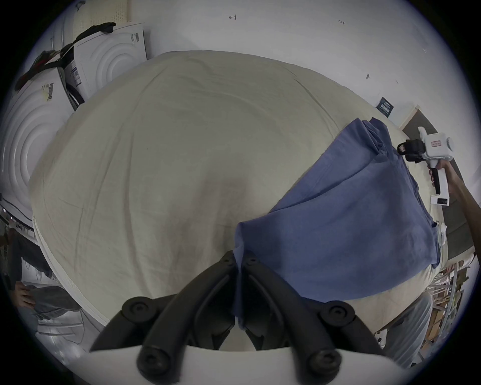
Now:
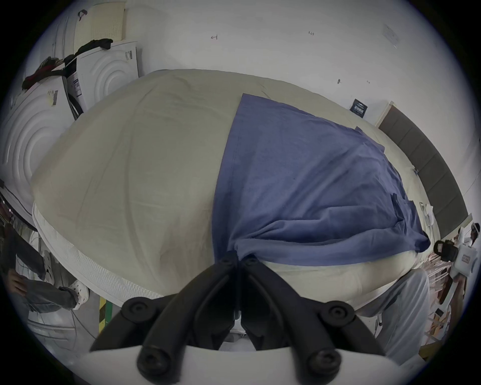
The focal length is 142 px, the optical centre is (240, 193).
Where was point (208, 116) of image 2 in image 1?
[241, 110]
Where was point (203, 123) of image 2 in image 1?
[237, 121]
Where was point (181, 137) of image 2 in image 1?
[206, 145]
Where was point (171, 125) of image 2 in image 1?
[188, 122]
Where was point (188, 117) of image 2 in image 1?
[213, 110]
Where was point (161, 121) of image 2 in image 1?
[174, 115]
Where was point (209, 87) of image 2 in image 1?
[233, 71]
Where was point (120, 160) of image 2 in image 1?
[116, 180]
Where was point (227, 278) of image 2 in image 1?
on the gripper
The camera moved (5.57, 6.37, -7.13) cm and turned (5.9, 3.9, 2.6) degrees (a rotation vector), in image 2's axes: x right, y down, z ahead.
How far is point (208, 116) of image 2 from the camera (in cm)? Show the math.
Same point in image 1: (241, 110)
Lens distortion: too large to triangulate
Depth by eye: about 28.9 cm
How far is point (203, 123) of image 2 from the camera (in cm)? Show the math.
Same point in image 1: (237, 121)
Lens distortion: too large to triangulate
Depth by eye: about 27.0 cm
